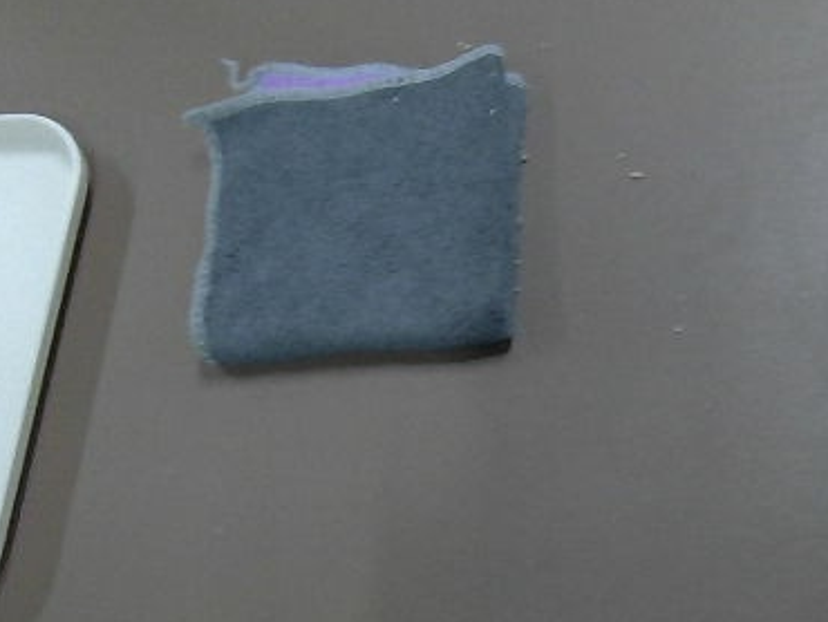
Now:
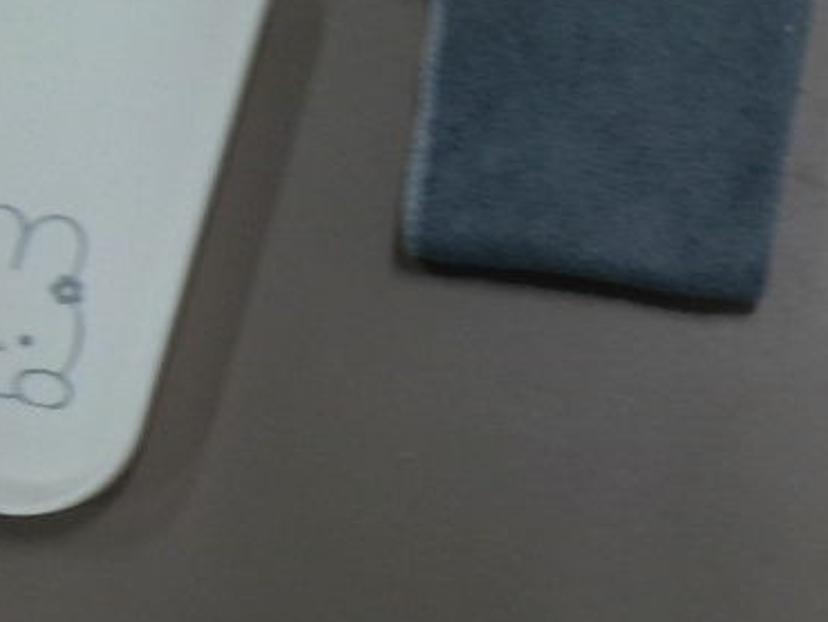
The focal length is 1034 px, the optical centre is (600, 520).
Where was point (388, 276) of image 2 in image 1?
[197, 386]
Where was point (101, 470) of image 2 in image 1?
out of view
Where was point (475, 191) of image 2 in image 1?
[249, 299]
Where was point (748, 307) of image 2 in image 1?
[504, 348]
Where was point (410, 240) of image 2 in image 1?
[202, 350]
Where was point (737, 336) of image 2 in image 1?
[497, 374]
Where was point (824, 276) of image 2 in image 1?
[567, 307]
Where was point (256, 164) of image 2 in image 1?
[87, 320]
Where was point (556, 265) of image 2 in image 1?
[323, 344]
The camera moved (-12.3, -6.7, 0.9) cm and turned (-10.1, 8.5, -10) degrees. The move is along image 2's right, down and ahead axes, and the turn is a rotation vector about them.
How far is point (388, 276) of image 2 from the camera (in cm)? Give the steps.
In image 1: (197, 386)
Lens distortion: small
With the camera's turn undone = (197, 386) rotated by (10.1, -8.5, 10) degrees = (35, 85)
Disparity in x = 35 - 388 = -353 px
Pixels from centre = 35 - 600 = -565 px
Depth = (focal length · move right - pixels from centre · move ahead) / disparity = (1034 · (-12.3) - (-565) · 0.9) / (-353) = (-12718.2 - (-508.5)) / (-353) = -12209.7 / (-353) = 34.6 cm
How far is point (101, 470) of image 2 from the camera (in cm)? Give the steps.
In image 1: out of view, so can't triangulate
Depth ≈ 32.7 cm
